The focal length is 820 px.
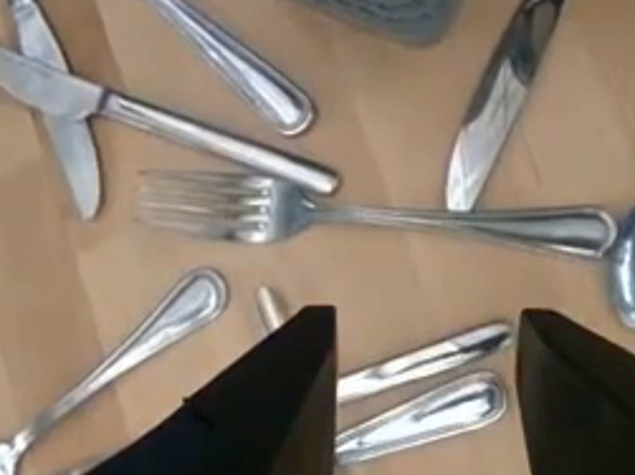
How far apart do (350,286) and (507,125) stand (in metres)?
0.090

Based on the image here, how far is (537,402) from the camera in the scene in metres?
0.097

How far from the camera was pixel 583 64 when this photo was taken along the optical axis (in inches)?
12.50

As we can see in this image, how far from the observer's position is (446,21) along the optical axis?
319 mm

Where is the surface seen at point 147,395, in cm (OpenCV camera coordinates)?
(-7.2, 6.7, 35.3)

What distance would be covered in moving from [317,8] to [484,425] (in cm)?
18.1

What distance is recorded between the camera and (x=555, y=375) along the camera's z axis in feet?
0.294

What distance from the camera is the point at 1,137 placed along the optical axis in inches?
14.95

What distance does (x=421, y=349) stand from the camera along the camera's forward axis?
32.4cm

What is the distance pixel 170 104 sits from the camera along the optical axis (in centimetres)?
36.0

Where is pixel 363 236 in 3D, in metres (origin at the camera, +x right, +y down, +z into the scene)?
(0.019, -0.001, 0.335)

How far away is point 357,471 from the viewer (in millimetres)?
328

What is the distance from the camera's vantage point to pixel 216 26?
0.355 m

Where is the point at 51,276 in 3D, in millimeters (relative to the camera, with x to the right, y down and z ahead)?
(-119, 17, 368)

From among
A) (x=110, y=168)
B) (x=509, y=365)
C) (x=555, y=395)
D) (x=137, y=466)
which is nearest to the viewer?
(x=137, y=466)

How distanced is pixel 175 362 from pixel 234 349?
0.088 feet

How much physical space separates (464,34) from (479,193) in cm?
6.6

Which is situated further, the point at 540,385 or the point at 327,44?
the point at 327,44

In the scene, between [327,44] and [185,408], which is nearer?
[185,408]

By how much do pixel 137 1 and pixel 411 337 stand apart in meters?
0.193

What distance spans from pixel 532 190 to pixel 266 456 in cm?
26.6

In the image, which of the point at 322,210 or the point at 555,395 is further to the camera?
the point at 322,210

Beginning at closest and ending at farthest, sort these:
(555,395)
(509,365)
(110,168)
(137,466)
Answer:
1. (137,466)
2. (555,395)
3. (509,365)
4. (110,168)
